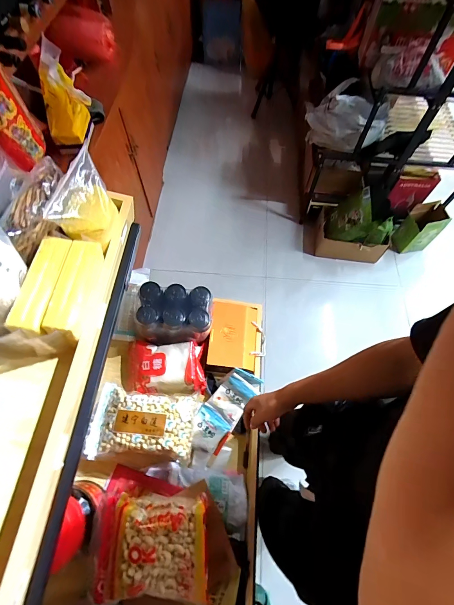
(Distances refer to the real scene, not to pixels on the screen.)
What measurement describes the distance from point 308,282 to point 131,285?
102.5cm

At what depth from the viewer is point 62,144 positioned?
0.94 metres

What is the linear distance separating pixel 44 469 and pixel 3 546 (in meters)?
0.10

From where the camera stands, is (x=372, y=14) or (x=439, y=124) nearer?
(x=372, y=14)

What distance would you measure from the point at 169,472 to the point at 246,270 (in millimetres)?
1086

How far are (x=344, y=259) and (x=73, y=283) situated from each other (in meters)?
1.47

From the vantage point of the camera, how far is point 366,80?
1132 millimetres

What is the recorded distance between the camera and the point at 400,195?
141.5cm

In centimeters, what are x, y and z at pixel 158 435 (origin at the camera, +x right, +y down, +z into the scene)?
(-14.4, 27.9, 62.2)

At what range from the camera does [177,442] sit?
625 mm

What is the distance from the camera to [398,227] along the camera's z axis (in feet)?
5.16

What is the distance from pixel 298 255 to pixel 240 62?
153.1 centimetres

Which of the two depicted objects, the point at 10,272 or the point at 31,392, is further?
the point at 31,392

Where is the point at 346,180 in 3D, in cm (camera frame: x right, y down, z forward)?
(58.5, -59.4, 144.6)

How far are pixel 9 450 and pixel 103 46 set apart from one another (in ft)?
4.65

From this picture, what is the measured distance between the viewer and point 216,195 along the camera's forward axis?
5.612ft

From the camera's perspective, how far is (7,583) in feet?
1.06

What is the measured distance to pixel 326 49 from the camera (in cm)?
114.4

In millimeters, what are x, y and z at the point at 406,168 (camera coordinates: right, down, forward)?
(778, -583, 1283)

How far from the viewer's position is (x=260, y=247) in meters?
1.62

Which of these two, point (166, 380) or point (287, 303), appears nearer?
point (166, 380)

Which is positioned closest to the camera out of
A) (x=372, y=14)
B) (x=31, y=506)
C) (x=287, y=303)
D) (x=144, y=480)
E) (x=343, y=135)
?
(x=31, y=506)

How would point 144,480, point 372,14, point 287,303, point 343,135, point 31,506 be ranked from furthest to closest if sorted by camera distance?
point 287,303
point 343,135
point 372,14
point 144,480
point 31,506
